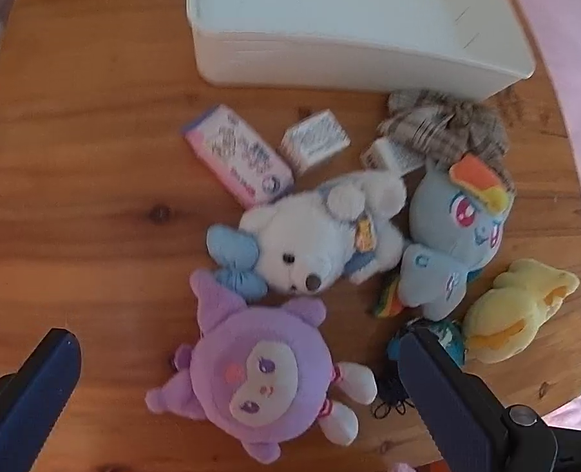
Q1. Distance of the spot at (3, 434) from the lens? A rough figure will do.
A1. 57 mm

Q2. How far back from the lens is the spot at (165, 397)? A rough figure will do.
A2. 263 mm

Q3. Find the depth of the spot at (341, 165). A rough figure will do.
A3. 333 mm

Q4. distance the spot at (341, 165) and the spot at (80, 115)
A rough figure will do.
A4. 226 mm

Q5. What distance separates the spot at (89, 213) from the camera? A rough figure will do.
A5. 278 mm

Q6. What's farther from the viewpoint: the spot at (154, 210) or the spot at (54, 293)?
A6. the spot at (154, 210)

Q7. Along the viewing direction, how far away is the spot at (80, 115)? A rough figure will do.
A7. 286 mm

